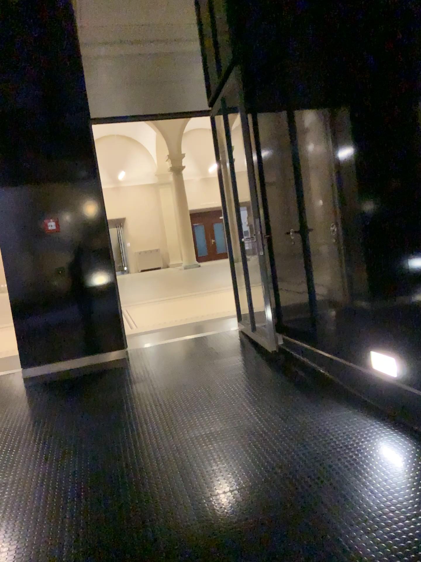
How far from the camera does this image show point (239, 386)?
370cm

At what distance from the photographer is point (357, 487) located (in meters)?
2.24

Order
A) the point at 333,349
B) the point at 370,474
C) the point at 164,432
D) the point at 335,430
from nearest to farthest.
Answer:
the point at 370,474 < the point at 335,430 < the point at 164,432 < the point at 333,349

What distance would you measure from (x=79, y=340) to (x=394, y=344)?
10.6 feet

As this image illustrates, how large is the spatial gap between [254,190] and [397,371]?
1964 millimetres

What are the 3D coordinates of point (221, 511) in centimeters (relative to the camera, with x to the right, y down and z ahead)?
(6, 110, 217)

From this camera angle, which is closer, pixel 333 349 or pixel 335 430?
pixel 335 430

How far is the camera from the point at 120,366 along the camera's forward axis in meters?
4.41

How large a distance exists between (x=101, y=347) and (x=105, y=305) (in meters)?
0.43

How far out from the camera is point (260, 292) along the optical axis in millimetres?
4594

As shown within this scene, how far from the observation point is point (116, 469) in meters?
2.67

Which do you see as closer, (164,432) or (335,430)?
(335,430)

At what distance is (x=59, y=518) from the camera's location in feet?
7.51

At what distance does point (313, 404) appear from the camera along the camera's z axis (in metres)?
3.26

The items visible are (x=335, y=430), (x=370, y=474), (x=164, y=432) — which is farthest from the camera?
(x=164, y=432)

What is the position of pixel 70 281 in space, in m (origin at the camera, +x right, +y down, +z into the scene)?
(-1.43, 0.06, 4.80)

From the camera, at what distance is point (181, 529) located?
2082mm

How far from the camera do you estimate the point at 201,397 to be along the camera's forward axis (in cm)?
356

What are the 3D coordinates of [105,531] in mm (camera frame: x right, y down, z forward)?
(-476, 1170, 2133)

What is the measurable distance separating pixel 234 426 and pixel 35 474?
124 centimetres

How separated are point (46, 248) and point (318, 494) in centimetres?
348

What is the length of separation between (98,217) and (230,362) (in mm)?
1979
